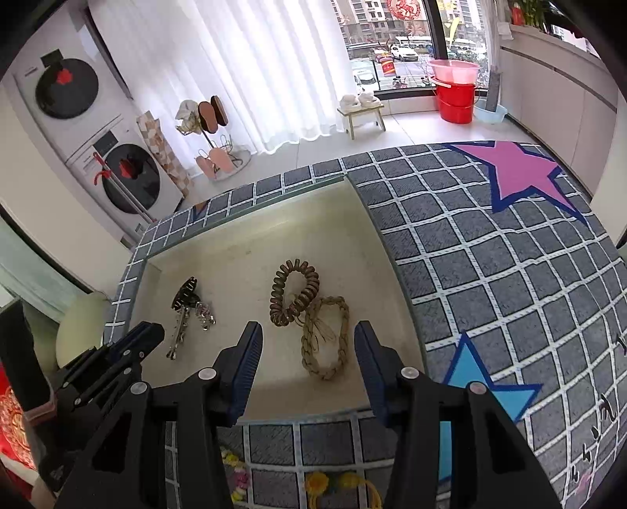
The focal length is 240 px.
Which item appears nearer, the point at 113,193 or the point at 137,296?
the point at 137,296

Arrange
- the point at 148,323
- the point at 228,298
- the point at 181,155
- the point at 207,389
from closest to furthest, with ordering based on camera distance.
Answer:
1. the point at 207,389
2. the point at 148,323
3. the point at 228,298
4. the point at 181,155

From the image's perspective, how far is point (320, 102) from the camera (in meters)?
1.37

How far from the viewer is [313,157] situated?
143.2 centimetres

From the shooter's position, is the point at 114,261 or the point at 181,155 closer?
the point at 114,261

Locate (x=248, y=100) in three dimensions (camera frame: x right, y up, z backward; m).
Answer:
(-0.403, 1.153, -1.344)

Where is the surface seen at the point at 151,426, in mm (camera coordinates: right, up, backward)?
(-50, -51, -53)

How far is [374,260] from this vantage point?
0.21 meters

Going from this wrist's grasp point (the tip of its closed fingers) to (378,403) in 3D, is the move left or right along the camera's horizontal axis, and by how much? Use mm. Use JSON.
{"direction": "right", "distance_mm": 24}

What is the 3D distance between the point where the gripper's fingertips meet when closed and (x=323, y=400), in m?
0.07

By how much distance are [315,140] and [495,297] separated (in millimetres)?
1695

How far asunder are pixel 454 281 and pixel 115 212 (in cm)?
155.7

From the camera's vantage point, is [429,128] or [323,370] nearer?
[323,370]

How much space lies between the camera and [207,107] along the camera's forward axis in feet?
3.94

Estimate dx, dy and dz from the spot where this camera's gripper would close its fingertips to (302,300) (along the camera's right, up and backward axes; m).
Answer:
(-0.005, 0.011, -0.059)

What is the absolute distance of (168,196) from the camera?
1502 millimetres

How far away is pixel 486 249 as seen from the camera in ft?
0.58

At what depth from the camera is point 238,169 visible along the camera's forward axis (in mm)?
1622

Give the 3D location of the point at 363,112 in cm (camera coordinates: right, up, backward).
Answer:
(35.6, 97.3, -126.1)

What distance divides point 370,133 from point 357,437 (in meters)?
1.69

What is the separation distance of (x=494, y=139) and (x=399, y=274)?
5.561 feet

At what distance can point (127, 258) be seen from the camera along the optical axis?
880mm

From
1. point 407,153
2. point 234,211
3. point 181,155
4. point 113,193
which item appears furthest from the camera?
point 181,155

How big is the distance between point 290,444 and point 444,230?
0.23 metres

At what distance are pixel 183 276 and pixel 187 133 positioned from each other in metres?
1.66

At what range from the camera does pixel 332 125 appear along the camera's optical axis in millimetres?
1530

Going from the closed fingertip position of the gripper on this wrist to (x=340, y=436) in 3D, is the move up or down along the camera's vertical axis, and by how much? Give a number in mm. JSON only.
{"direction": "down", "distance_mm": 82}
